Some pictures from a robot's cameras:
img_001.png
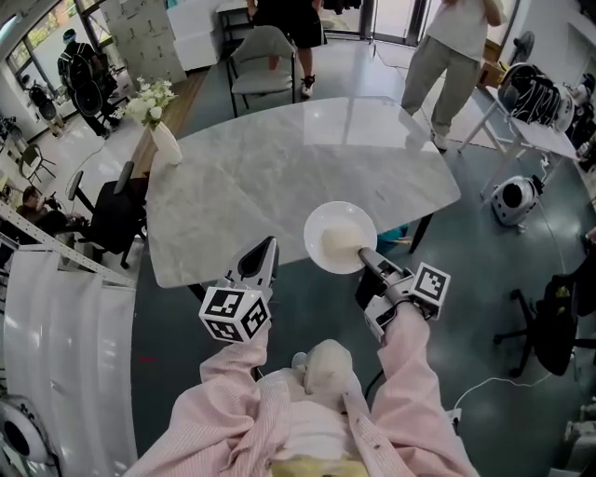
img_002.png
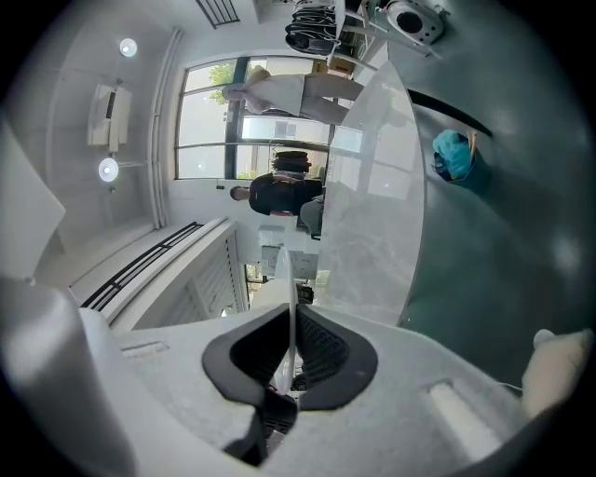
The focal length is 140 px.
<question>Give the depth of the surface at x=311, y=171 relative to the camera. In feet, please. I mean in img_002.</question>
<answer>10.9</answer>
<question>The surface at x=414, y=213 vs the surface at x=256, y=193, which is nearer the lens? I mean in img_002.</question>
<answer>surface at x=414, y=213</answer>
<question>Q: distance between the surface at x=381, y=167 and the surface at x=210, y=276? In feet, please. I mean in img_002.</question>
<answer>12.0</answer>
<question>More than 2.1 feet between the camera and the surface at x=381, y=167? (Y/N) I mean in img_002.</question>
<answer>N.</answer>
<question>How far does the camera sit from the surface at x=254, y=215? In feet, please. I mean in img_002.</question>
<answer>11.8</answer>
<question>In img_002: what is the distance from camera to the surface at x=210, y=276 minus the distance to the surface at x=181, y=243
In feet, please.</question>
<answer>2.8</answer>
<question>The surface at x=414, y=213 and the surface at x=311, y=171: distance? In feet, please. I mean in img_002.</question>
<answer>11.6</answer>
